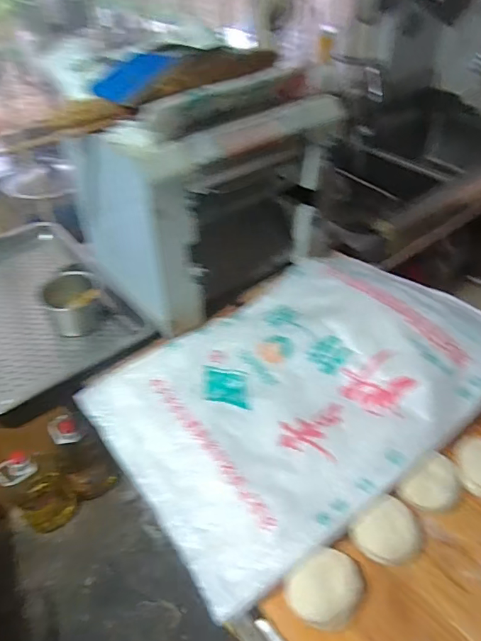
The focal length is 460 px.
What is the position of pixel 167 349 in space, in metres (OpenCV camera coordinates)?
(-0.155, 0.062, 0.958)

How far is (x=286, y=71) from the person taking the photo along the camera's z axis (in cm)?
90.5

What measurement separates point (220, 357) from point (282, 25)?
1.322m

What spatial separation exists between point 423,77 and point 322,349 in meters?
1.798

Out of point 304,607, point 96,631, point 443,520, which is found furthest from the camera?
point 96,631

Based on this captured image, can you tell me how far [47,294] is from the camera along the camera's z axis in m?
1.076

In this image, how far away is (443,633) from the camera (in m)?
0.598

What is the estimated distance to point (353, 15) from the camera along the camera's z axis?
1.900m

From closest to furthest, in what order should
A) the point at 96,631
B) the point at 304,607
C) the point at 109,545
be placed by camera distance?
the point at 304,607 → the point at 96,631 → the point at 109,545

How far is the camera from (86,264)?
1.232 m

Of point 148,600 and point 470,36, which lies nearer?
point 148,600

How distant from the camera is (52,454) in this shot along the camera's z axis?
1504mm

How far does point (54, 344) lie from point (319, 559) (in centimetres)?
74.4

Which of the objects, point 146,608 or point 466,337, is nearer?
point 466,337

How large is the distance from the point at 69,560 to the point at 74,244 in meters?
1.016

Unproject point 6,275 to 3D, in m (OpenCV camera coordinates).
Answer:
(-0.645, -0.124, 1.252)

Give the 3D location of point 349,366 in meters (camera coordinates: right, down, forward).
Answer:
(0.210, 0.088, 0.876)

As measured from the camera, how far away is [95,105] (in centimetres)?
84.4

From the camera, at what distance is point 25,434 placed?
1.450 m

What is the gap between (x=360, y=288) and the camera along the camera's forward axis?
97.5 centimetres

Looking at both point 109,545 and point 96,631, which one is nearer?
point 96,631

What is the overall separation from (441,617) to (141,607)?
106.5cm

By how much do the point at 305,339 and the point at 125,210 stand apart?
17.38 inches
